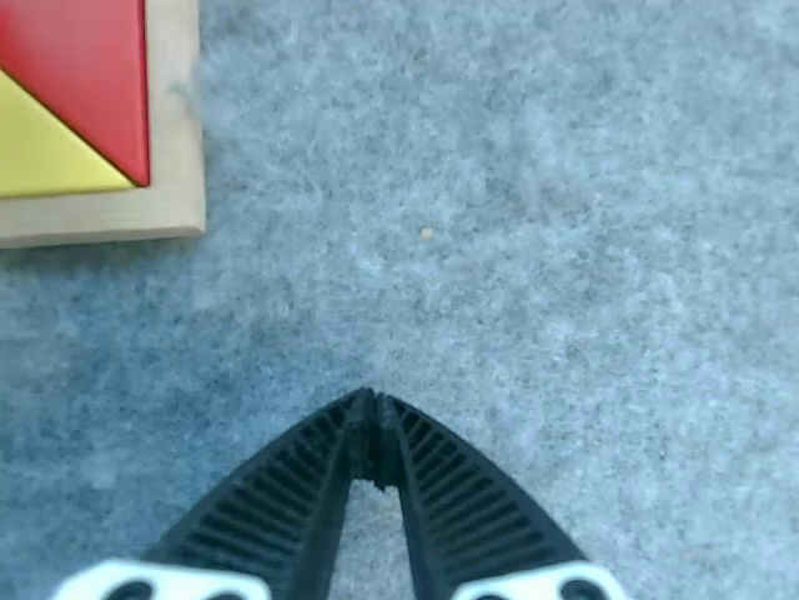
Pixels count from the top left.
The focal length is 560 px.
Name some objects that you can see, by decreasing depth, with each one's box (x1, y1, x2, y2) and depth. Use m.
red triangle block: [0, 0, 150, 186]; 0.129 m
wooden puzzle tray: [0, 0, 205, 248]; 0.128 m
yellow triangle block: [0, 71, 134, 199]; 0.127 m

